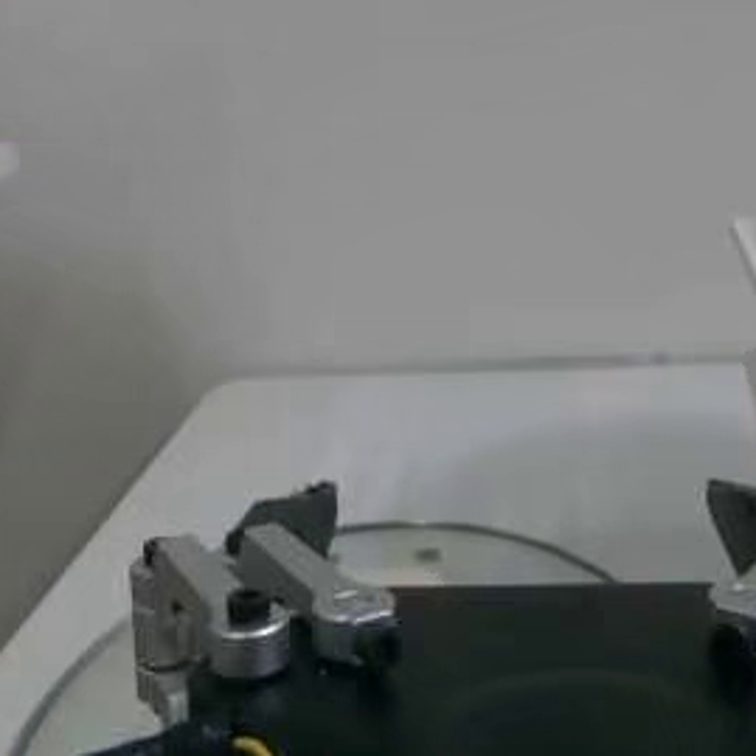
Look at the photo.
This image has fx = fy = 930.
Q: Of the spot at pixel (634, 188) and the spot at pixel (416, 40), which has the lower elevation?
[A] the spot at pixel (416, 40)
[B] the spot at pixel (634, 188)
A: B
